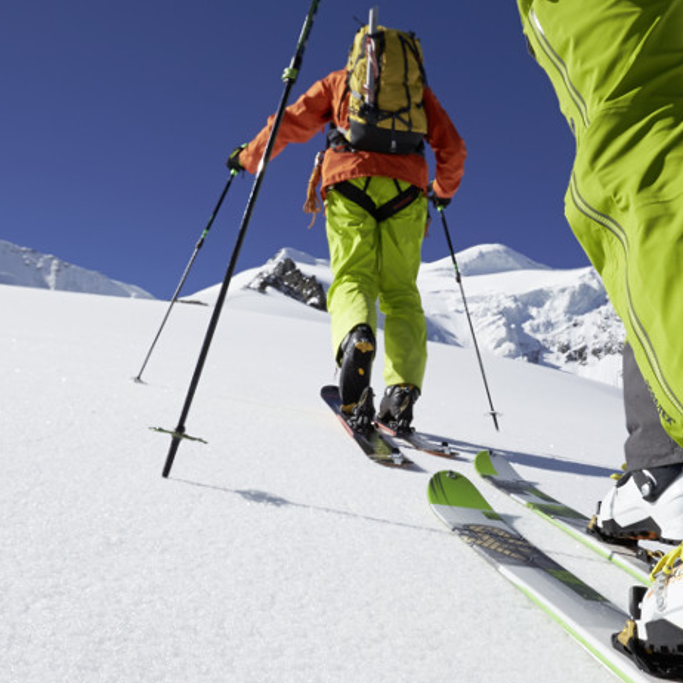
The distance from the camera to the spot at pixel (654, 98) comes out to 1.0 metres.
The spot at pixel (654, 98) and the yellow backpack at (385, 92) sit about 2.1 metres from each other.
The yellow backpack at (385, 92) sits 2.8 metres from the camera.
The spot at pixel (324, 119) appears at a camera distance of 2.9 metres.
The spot at pixel (673, 268) has a depth from the camera of 0.9 metres.
Measured in 3D, the distance from the spot at pixel (324, 119) to the spot at pixel (673, 268) is 2.3 metres.
